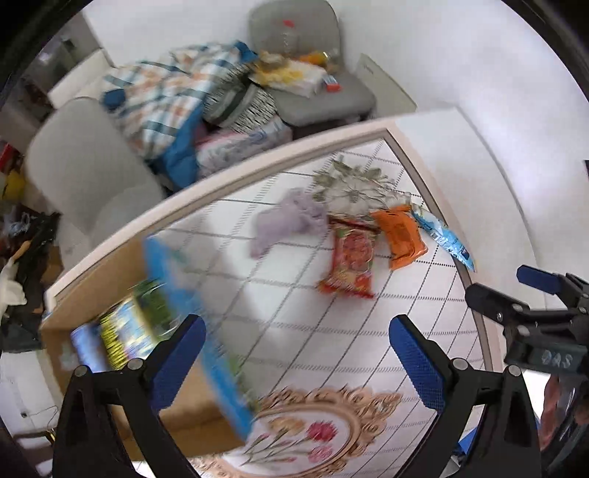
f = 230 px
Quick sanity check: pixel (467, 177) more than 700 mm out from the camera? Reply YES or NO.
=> NO
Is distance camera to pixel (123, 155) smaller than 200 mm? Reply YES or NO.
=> NO
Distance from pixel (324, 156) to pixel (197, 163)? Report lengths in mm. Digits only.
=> 612
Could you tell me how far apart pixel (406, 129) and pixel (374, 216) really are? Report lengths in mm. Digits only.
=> 239
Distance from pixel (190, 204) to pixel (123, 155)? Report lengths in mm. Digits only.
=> 448
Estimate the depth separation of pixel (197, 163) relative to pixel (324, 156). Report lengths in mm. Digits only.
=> 409
